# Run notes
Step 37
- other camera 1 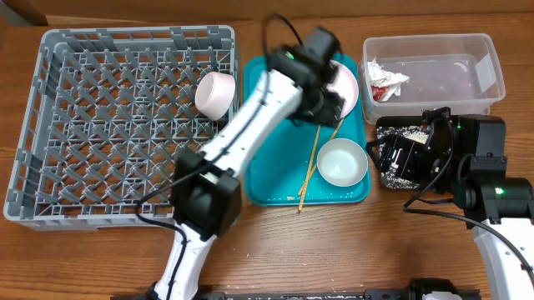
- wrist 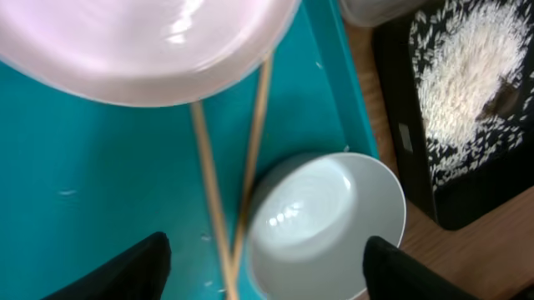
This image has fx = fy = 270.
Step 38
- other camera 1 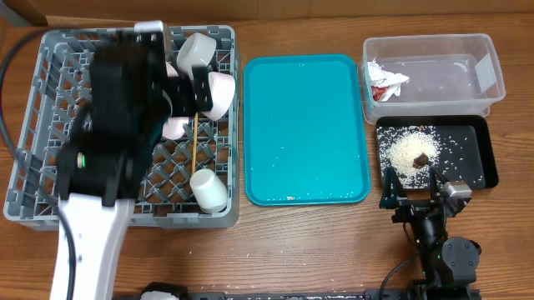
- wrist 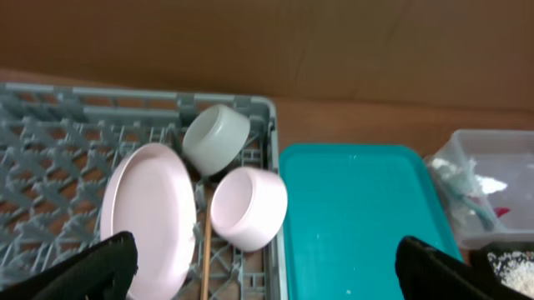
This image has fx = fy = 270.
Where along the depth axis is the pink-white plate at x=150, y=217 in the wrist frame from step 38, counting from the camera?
0.333 metres
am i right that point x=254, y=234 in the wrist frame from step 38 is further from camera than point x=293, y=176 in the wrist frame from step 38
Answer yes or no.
No
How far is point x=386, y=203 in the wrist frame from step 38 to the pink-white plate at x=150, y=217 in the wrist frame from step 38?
0.406 metres
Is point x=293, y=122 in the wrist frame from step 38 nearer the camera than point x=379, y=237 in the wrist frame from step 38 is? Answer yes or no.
No
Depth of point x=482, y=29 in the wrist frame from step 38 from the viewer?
0.475 metres
